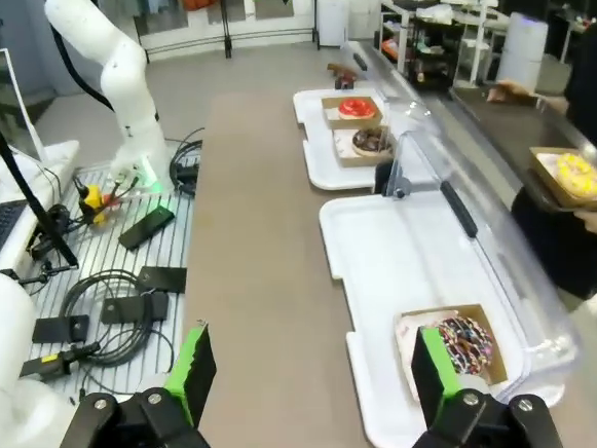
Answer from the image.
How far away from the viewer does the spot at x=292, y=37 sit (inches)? 154.8 inches
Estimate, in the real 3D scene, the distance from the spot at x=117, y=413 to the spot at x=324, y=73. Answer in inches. 138.5 inches
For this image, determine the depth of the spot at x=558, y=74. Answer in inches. 147.5 inches
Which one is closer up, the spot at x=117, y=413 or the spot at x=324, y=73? the spot at x=117, y=413
